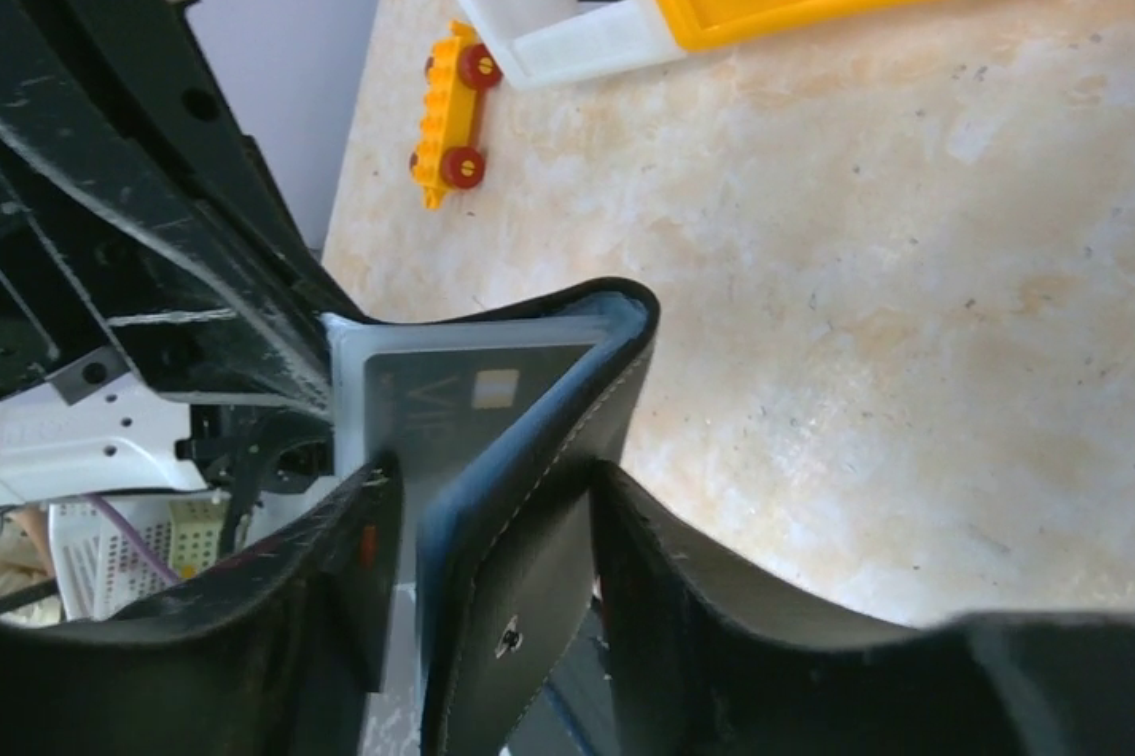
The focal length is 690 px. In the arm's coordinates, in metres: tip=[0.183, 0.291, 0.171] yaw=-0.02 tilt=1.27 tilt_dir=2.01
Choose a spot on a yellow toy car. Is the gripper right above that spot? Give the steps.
Yellow toy car: pixel (465, 75)
Where the gripper would land: (870, 479)
Gap right in the image ≈ -0.220 m
Gap up in the image ≈ 0.258 m
Image right, in the arm's axes = (cos(yaw), sin(yaw)) = (cos(-0.02), sin(-0.02)) = (1.000, -0.020)
Image up, in the arm's axes = (-sin(yaw), cos(yaw)) = (0.020, 1.000)
Move = gap right × image right + gap up × image up = -0.220 × (1.000, -0.020) + 0.258 × (0.020, 1.000) = (-0.215, 0.262) m
Goal = tip + move = (0.183, 0.291) + (-0.215, 0.262) = (-0.032, 0.553) m
Distance to move = √((-0.215)² + 0.262²) = 0.339 m
Lined up (within 0.02 m)? 0.339 ≥ 0.02, so no
